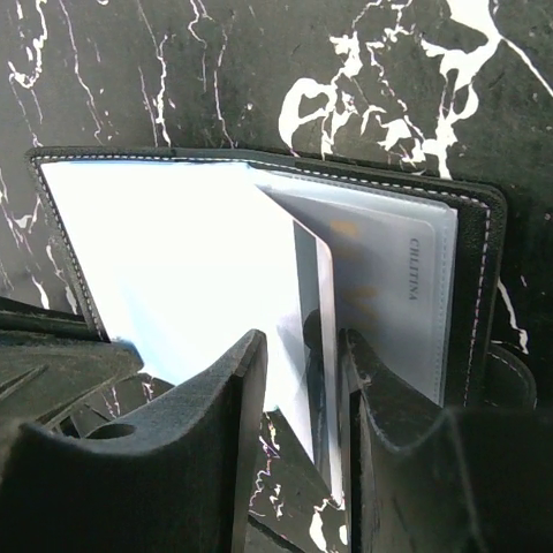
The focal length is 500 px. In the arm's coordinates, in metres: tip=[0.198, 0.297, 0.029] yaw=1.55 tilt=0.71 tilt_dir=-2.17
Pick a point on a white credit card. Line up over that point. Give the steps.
White credit card: pixel (320, 302)
Going straight down, the gripper lands at: (310, 331)
Gap right in the image ≈ 0.003 m
Gap up in the image ≈ 0.011 m
Image right, in the arm's axes = (cos(yaw), sin(yaw)) = (cos(1.55), sin(1.55)) = (0.021, 1.000)
Image up, in the arm's axes = (-sin(yaw), cos(yaw)) = (-1.000, 0.021)
Move = gap right × image right + gap up × image up = 0.003 × (0.021, 1.000) + 0.011 × (-1.000, 0.021) = (-0.011, 0.003) m
Goal = tip + move = (0.198, 0.297) + (-0.011, 0.003) = (0.187, 0.300) m
Length of the move = √((-0.011)² + 0.003²) = 0.011 m
Lined up before moving (within 0.02 m)? 0.011 < 0.02, so yes
